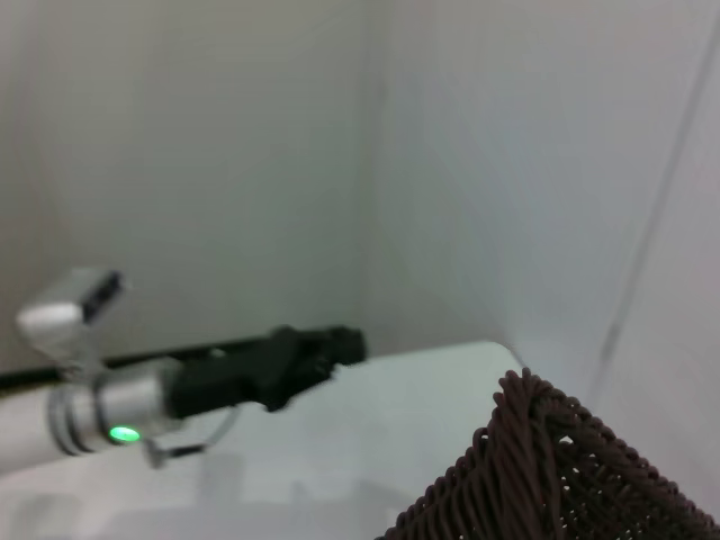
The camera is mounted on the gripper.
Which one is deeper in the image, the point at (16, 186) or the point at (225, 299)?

the point at (225, 299)

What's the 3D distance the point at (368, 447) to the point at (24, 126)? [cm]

~99 cm

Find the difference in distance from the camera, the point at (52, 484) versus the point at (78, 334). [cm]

~21 cm

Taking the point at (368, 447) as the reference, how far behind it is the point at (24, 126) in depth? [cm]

~58 cm

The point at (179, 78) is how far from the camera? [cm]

~130 cm

